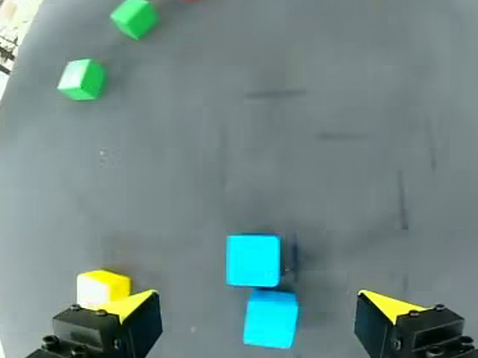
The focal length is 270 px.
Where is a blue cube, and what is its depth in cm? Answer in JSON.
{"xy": [252, 254], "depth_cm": 15.7}
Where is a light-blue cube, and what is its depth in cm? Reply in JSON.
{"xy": [273, 311], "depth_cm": 15.1}
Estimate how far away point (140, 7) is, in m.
0.181
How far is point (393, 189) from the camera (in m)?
0.184
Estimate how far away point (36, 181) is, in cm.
20.1
